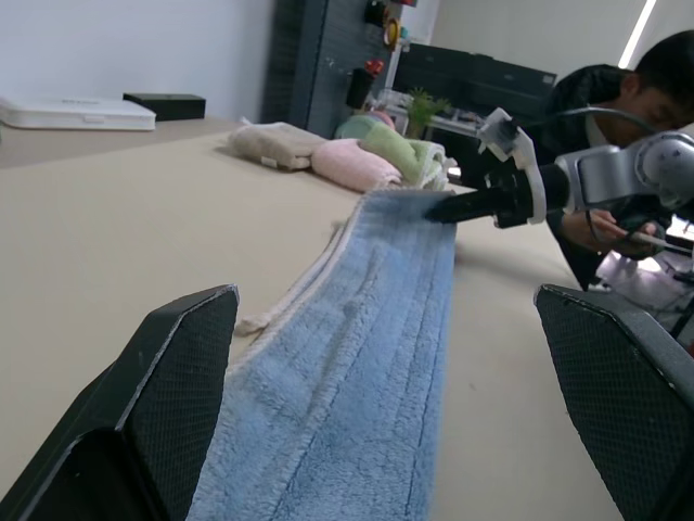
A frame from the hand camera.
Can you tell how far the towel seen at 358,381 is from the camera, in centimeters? The towel seen at 358,381 sits about 22.3 centimeters away.
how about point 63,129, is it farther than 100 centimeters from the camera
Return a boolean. false
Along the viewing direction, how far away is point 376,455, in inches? 7.3 inches, roughly.
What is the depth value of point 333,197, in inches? About 22.2 inches.
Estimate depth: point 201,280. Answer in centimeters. It's roughly 29.4 centimeters from the lens.
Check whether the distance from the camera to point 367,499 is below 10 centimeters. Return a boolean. false
